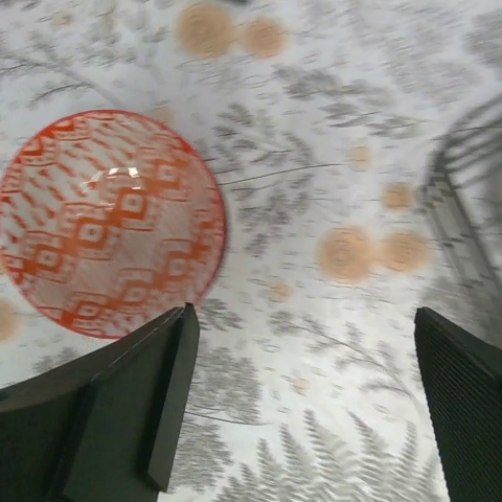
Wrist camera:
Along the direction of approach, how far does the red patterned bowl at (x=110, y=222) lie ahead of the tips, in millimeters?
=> 111
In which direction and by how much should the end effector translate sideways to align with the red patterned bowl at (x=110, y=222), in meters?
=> 0.12 left
